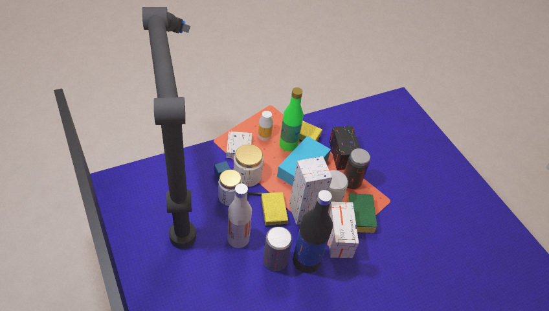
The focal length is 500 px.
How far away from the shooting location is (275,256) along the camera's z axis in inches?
48.78

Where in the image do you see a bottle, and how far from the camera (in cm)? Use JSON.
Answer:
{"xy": [313, 235], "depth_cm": 116.6}

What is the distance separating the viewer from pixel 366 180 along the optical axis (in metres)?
1.522

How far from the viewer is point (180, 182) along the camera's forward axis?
3.708 feet

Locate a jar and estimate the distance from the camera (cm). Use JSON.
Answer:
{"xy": [357, 168], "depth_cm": 141.2}

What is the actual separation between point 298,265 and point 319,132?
0.468 meters

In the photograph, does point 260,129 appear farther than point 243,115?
No

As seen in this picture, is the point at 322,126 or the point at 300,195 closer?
the point at 300,195

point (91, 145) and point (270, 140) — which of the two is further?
point (91, 145)

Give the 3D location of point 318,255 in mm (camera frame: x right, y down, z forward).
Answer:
(111, 250, 1244)

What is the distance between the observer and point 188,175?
4.851 ft

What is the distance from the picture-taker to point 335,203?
1.357 metres

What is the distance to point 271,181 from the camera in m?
1.489

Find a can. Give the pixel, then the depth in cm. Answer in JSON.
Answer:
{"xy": [277, 248], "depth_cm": 121.3}

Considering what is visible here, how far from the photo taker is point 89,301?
2111 millimetres

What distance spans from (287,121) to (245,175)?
0.206 m

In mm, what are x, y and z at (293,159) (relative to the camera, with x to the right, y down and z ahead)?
(57, 11, 1486)

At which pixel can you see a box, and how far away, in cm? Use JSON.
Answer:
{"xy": [342, 230], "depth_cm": 130.5}

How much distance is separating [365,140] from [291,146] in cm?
26.0

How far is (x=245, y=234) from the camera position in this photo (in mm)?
1293

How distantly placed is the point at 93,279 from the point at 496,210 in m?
1.654
